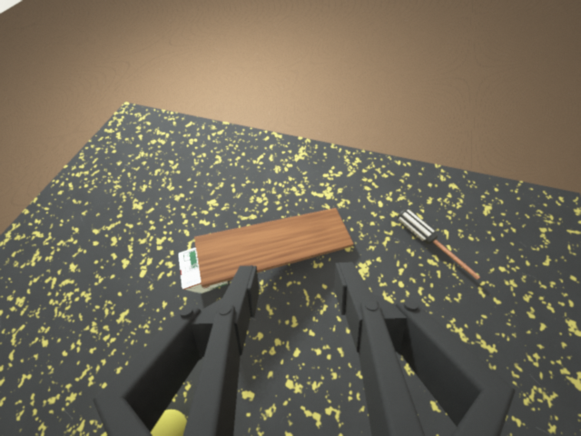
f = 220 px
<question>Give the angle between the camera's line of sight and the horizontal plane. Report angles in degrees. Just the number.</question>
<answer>64</answer>
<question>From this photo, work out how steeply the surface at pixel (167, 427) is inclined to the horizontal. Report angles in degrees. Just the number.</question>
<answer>82</answer>
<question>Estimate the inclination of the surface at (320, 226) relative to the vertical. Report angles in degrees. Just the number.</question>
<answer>75</answer>
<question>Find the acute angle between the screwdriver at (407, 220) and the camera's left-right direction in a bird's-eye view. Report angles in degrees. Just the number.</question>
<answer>52</answer>
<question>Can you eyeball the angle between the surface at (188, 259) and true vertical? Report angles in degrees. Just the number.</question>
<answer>90</answer>
